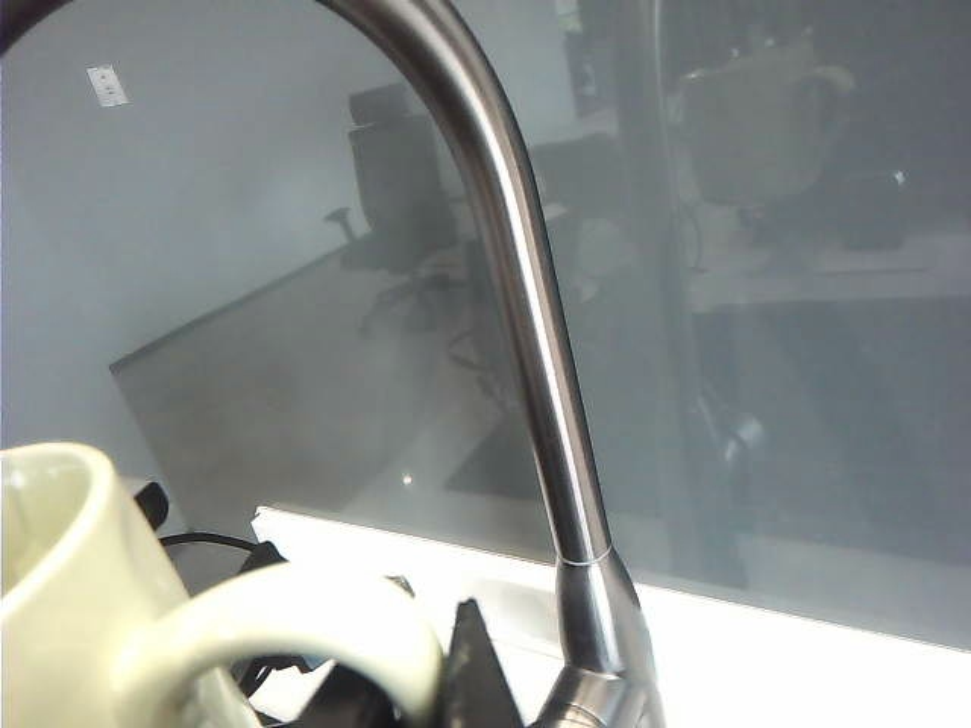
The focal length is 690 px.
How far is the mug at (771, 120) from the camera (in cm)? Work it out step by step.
True size ≈ 5.1 cm
Endpoints: (751, 54), (794, 193)
Size in the image = sqrt((794 - 751)^2 + (193 - 54)^2) = 145 px
Distance from the camera = focal length * true size / size in the image = 690 * 5.1 / 145 = 24.3 cm
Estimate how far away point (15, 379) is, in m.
0.621
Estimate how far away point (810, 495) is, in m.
0.305
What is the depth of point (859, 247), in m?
0.252
